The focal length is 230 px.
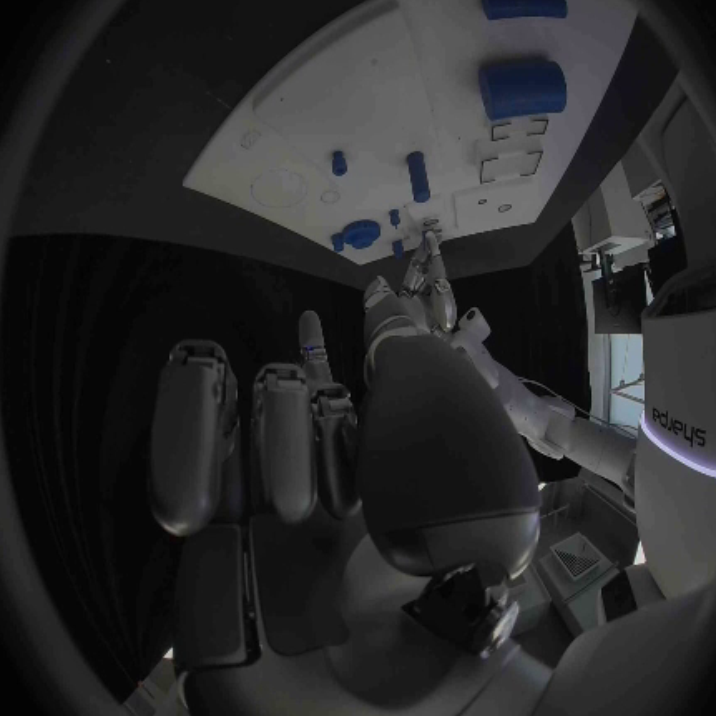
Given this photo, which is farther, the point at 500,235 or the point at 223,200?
the point at 500,235

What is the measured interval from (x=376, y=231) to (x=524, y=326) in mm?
1237

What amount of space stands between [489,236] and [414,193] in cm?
32.5

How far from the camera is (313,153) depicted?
159 mm

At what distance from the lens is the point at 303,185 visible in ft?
0.706

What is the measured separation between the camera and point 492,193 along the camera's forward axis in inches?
9.32

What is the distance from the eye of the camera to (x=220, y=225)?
25.1 centimetres

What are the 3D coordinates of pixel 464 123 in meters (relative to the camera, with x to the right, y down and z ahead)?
(0.095, -0.170, 0.146)

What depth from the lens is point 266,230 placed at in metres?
0.298

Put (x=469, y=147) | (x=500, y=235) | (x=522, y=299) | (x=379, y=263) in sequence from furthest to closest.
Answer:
(x=522, y=299)
(x=379, y=263)
(x=500, y=235)
(x=469, y=147)

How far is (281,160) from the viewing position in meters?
0.174

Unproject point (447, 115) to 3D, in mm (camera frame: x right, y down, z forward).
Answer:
(76, -168, 140)

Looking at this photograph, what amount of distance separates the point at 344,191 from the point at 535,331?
1.383 metres

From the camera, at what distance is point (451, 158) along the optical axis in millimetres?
192

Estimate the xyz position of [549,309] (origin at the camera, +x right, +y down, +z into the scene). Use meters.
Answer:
(1.169, -0.237, 1.058)

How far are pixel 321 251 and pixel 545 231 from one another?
489 millimetres

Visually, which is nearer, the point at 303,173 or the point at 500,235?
the point at 303,173

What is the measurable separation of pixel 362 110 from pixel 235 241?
26.4 cm

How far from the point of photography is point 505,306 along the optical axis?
1.110 m

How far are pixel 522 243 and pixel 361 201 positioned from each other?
43.1 centimetres

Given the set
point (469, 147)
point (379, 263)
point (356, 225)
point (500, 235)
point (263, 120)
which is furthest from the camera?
point (379, 263)

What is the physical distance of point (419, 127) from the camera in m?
0.141

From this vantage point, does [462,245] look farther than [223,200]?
Yes
